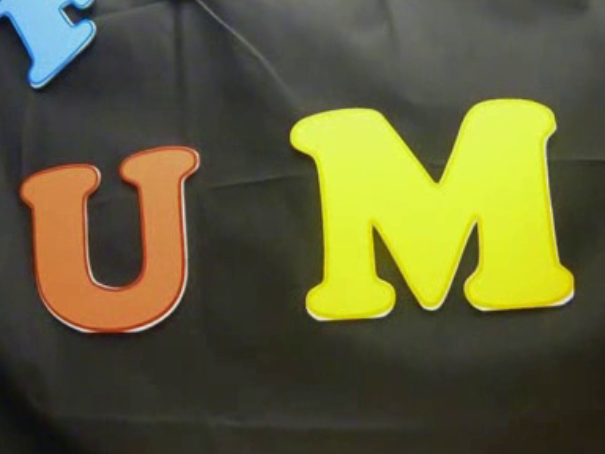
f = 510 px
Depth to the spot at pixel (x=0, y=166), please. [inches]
~29.2 in.
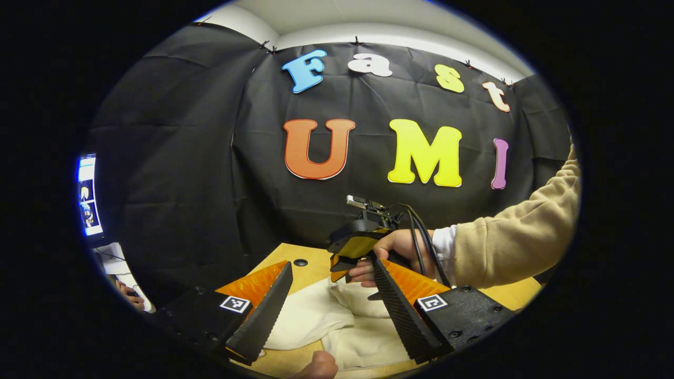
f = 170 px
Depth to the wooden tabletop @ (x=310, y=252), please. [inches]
~25.8 in.
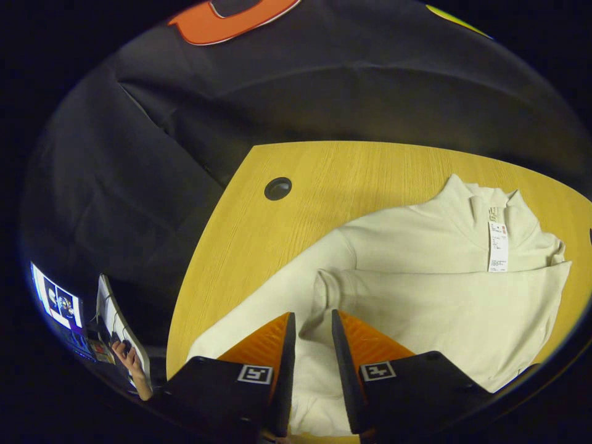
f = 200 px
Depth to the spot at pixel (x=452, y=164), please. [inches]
~10.0 in.
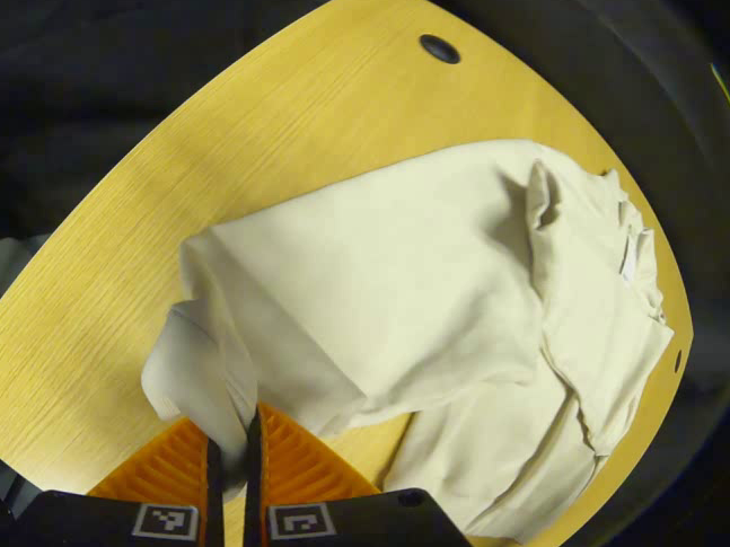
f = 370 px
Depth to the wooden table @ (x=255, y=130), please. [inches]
~9.5 in.
